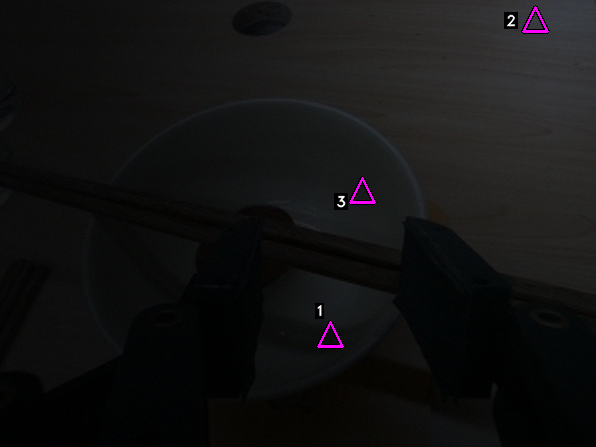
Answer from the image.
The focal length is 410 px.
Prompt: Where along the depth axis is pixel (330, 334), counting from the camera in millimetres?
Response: About 187 millimetres.

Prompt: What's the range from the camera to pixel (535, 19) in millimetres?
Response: That's 295 millimetres.

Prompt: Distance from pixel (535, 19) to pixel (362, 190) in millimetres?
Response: The distance is about 234 millimetres.

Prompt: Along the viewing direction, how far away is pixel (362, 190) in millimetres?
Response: Roughly 174 millimetres.

